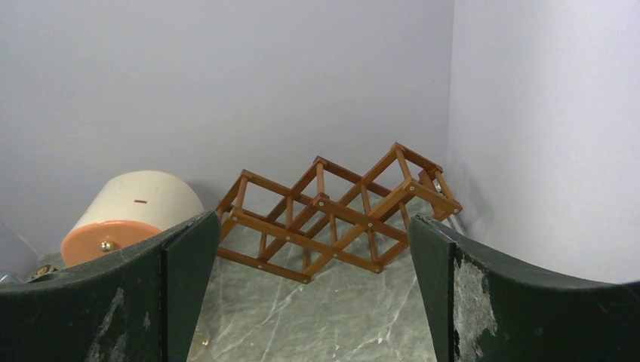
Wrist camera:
### How far from the camera would you say pixel (143, 121) is?
716 mm

### camera to pixel (552, 169) distance pls
420 mm

### I wonder if pixel (486, 233) is further away from the camera than pixel (56, 317). Write 1 for yes and 0 for no.
1

